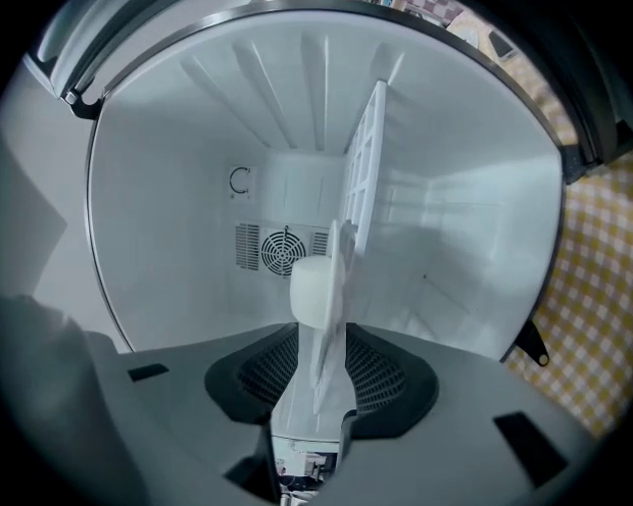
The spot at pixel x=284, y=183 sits 9.4 inches from the camera.
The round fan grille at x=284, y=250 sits 10.4 inches from the camera.
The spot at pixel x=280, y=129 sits 5.8 inches from the camera.
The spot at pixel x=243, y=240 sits 10.6 inches from the camera.
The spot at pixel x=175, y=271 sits 6.9 inches from the camera.
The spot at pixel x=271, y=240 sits 10.3 inches from the camera.
